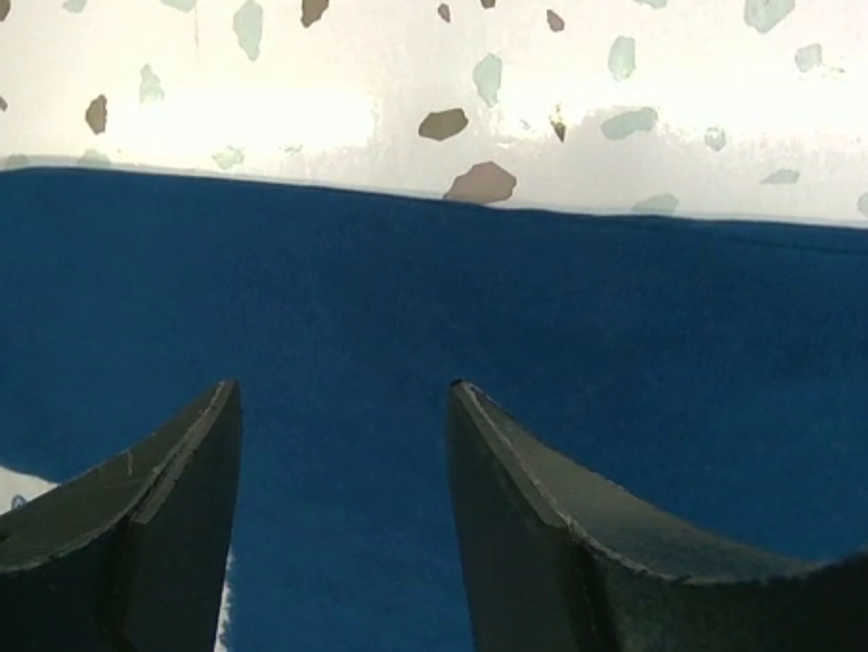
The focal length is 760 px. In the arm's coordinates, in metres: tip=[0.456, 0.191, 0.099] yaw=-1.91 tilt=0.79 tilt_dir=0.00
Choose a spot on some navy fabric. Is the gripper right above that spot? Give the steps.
Navy fabric: at (23, 318)
Going straight down, the gripper lands at: (431, 333)
Offset right in the image ≈ -0.149 m
Offset up in the image ≈ -0.003 m
Image right, in the arm's axes = (cos(yaw), sin(yaw)) = (cos(-1.91), sin(-1.91)) = (-0.333, -0.943)
Image up, in the arm's axes = (-sin(yaw), cos(yaw)) = (0.943, -0.333)
Move = offset right * image right + offset up * image up = -0.149 * (-0.333, -0.943) + (-0.003) * (0.943, -0.333) = (0.047, 0.142) m
Goal = tip + move = (0.456, 0.191) + (0.047, 0.142) = (0.503, 0.333) m
Length of the move = sqrt(0.047^2 + 0.142^2) = 0.150 m
Lined up (within 0.02 m)? 0.150 >= 0.02, so no
